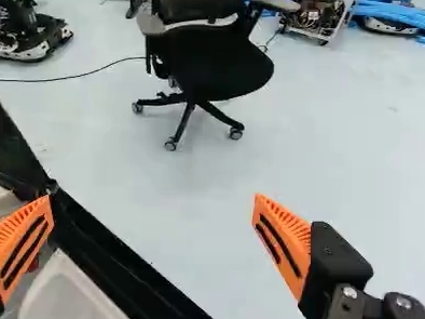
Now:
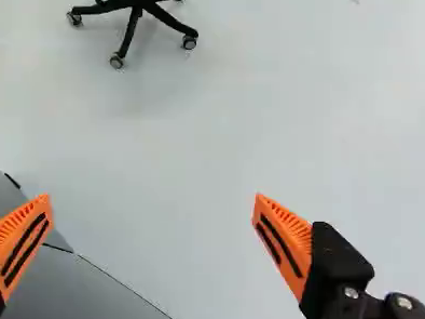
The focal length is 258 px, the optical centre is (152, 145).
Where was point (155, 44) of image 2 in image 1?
[205, 133]
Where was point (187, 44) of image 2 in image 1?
[233, 135]
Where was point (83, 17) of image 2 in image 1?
[145, 107]
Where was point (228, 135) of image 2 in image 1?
hidden
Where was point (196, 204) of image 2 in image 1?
[244, 290]
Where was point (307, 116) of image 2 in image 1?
[356, 211]
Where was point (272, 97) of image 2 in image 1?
[317, 189]
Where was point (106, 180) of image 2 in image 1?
[154, 251]
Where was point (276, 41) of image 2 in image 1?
[317, 138]
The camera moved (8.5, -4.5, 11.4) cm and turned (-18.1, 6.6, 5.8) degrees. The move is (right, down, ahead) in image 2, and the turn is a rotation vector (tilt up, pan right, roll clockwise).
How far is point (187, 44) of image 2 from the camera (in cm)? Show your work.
Match in image 1: (233, 135)
Lens distortion: small
Corrected for the turn = (233, 135) rotated by (18.1, -6.6, -5.8) degrees = (200, 44)
Shift in x = 200 − 187 = 13 px
Pixels from centre = 200 − 152 = 48 px
Depth = (focal length × move right − pixels from centre × move ahead) / shift = (258 × 8.5 − 48 × 11.4) / 13 = (2193 − 547.2) / 13 = 1645.8 / 13 = 126.6 cm
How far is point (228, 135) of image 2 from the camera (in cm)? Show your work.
Match in image 1: hidden, so can't triangulate
Depth by eye ≈ 107.6 cm
